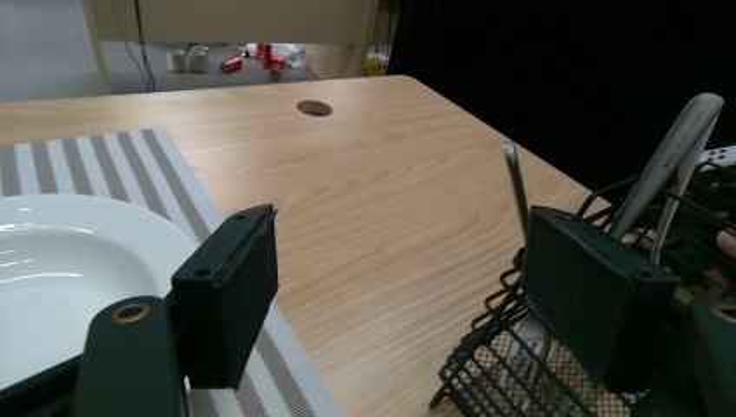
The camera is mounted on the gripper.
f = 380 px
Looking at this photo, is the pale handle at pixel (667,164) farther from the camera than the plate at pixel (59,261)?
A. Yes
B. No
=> B
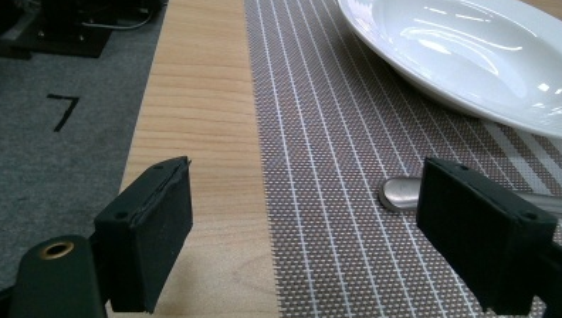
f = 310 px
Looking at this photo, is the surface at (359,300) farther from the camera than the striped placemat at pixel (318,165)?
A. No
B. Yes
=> A
